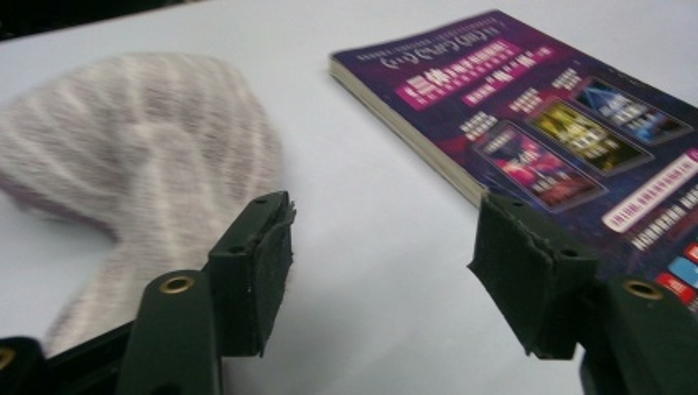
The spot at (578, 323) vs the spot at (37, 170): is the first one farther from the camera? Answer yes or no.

no

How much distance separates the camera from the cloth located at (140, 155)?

14.0 cm

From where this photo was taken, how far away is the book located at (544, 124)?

23.1 cm

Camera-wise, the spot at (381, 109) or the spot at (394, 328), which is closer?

the spot at (394, 328)

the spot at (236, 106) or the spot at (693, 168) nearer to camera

the spot at (236, 106)

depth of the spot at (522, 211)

9.0 cm

